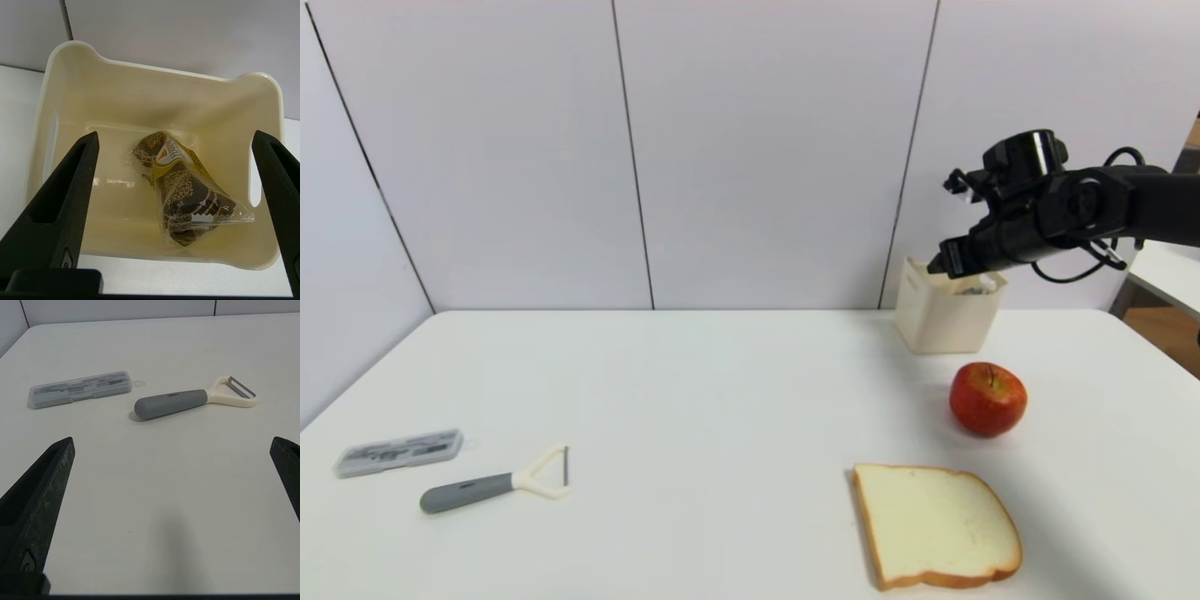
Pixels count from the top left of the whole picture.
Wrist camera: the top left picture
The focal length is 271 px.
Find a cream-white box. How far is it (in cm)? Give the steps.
Pixel: (158, 72)
Edge pixels: (149, 259), (171, 69)
Size in pixels = √((171 - 149)² + (259 - 69)²) = 191 px
True size ≈ 10.5 cm
Distance = focal length × true size / size in pixels = 271 × 10.5 / 191 = 14.9 cm
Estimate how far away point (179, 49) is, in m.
0.187
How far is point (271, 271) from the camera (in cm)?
25.6
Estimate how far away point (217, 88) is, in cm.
16.8
